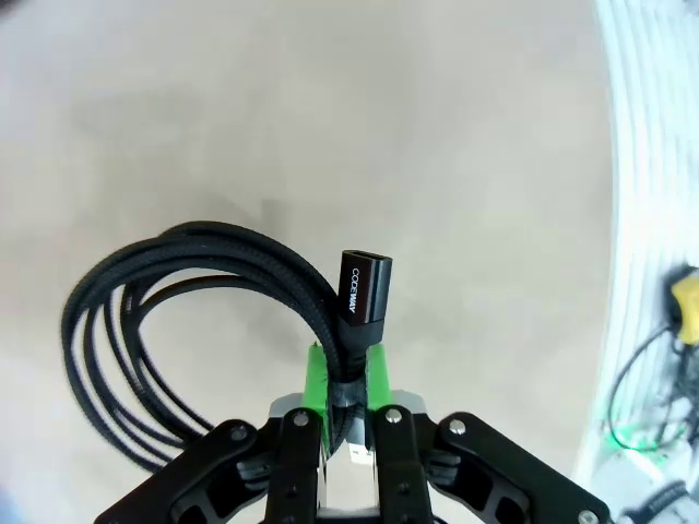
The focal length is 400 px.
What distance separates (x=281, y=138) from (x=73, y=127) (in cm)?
12.9

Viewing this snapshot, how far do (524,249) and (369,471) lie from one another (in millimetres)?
190

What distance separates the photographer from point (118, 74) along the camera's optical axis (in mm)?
179

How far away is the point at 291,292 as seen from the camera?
0.131 metres

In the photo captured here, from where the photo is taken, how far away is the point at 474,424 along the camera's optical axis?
9.9 cm

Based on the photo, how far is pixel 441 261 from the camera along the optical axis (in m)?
0.225

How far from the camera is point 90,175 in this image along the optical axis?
0.194 m

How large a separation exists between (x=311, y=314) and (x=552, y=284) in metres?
0.178

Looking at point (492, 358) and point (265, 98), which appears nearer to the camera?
point (265, 98)

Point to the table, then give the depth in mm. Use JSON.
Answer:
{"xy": [329, 109], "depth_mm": 196}

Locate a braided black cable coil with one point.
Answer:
[164,295]

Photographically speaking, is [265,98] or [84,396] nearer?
[84,396]

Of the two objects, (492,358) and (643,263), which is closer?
(492,358)

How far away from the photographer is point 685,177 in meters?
0.377

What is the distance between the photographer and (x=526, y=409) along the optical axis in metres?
0.263

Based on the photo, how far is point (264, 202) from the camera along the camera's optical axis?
208 millimetres

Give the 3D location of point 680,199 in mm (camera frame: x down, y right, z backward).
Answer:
(-92, 438, -385)

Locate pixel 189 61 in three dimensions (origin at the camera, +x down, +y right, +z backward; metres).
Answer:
(-0.112, -0.086, -0.182)

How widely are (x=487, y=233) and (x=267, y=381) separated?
162 millimetres
